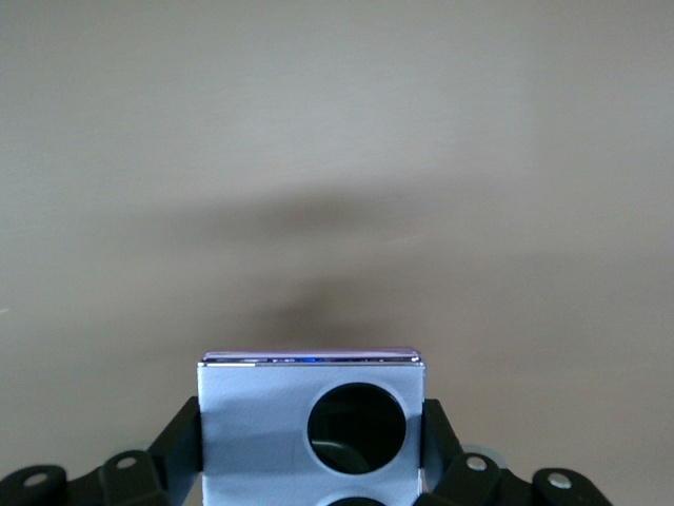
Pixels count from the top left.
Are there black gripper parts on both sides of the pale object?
Yes, there is a black gripper part on each side of it.
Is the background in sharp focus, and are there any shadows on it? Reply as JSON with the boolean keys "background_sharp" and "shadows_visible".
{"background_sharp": false, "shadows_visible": true}
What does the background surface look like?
It is a plain, smooth, grey-beige surface with soft shadows on it.
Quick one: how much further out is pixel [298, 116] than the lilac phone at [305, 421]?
5.1 inches
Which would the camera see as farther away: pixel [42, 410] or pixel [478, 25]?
Pixel [42, 410]
